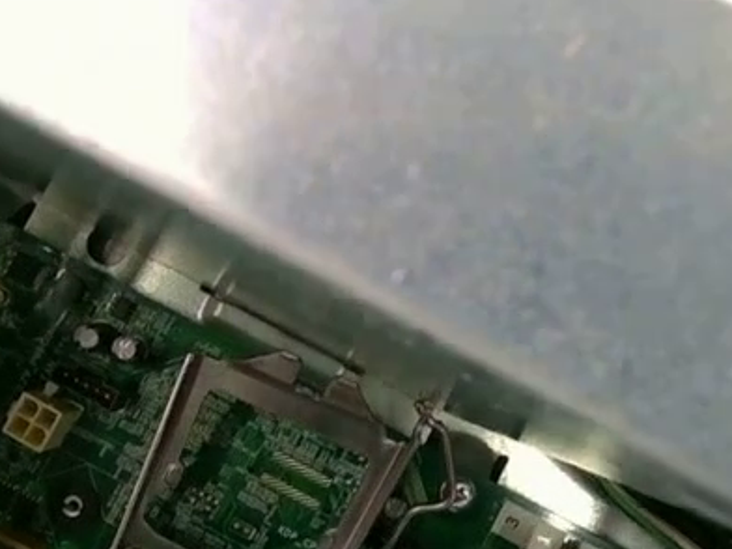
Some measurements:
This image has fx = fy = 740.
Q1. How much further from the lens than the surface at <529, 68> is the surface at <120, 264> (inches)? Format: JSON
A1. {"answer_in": 5.7}

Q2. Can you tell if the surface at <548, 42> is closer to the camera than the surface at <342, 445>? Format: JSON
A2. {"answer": true}

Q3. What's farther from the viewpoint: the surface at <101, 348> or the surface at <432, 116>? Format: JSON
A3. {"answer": "surface at <101, 348>"}

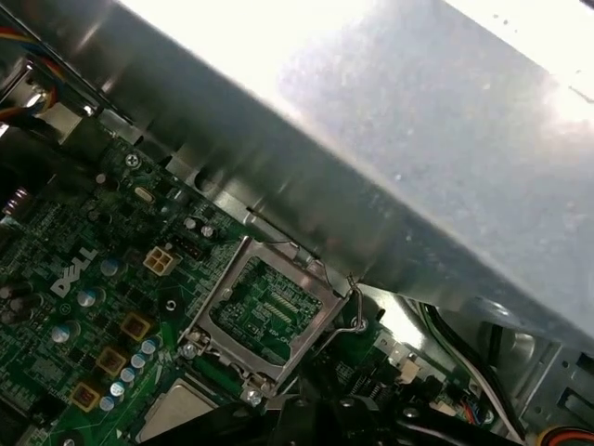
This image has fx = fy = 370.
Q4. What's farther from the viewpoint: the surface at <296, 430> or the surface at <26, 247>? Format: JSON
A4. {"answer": "surface at <26, 247>"}

